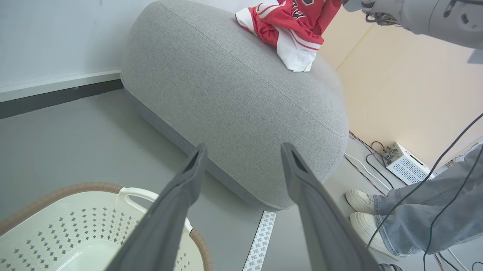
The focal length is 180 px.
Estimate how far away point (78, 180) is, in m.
0.347
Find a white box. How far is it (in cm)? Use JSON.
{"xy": [405, 163], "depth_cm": 119.2}
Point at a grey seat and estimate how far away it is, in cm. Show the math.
Position in the image: (234, 94)
Edges: (141, 13), (332, 169)
Size in pixels = sqrt((332 - 141)^2 + (169 - 13)^2) = 247 px
Real size: about 51.7 cm
Distance from the camera = focal length * real size / size in pixels = 180 * 51.7 / 247 = 37.7 cm
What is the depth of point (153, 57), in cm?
38.7
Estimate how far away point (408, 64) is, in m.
1.115
